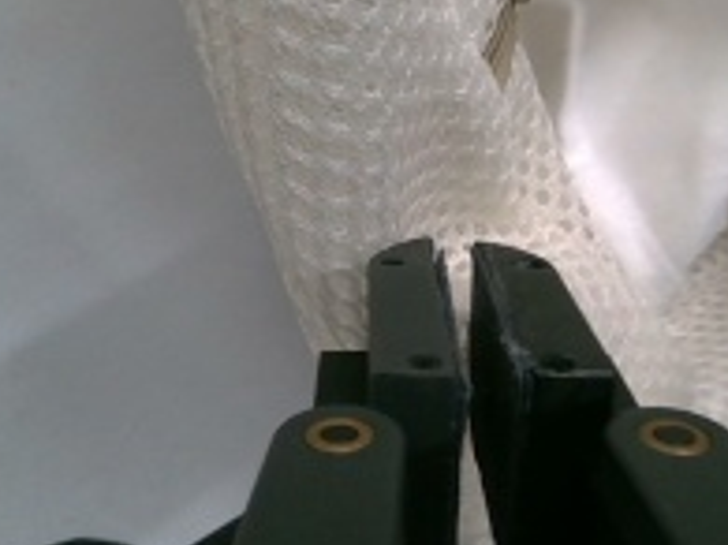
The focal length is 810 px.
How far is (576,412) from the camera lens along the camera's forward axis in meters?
0.08

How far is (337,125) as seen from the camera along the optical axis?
10.2cm

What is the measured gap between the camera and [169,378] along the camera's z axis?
132 millimetres

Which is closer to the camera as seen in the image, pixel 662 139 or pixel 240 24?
pixel 240 24

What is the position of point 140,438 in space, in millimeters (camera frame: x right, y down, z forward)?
(-35, 26, 127)

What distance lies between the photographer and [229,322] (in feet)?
0.46

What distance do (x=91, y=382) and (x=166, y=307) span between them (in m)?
0.02

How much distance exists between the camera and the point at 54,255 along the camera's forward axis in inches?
5.34

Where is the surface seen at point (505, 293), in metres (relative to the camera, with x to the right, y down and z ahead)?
(0.017, 0.002, 0.094)

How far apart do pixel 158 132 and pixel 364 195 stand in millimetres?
59

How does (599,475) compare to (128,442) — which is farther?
(128,442)

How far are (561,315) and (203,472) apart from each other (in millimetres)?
67

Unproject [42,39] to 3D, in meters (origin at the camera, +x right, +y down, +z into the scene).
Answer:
(-0.059, -0.043, 0.152)

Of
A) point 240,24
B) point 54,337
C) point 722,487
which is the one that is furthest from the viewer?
point 54,337

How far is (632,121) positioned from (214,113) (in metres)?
0.09

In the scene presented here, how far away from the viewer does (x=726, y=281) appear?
16.0cm

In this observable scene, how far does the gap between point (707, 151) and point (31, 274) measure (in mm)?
134

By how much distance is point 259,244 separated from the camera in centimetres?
14.7

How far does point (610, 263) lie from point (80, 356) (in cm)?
9.5

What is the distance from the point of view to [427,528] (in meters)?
0.08

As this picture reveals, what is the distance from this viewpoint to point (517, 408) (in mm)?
78

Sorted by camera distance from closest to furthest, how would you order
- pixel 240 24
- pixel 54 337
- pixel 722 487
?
pixel 722 487 → pixel 240 24 → pixel 54 337

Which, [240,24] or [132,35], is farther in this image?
[132,35]
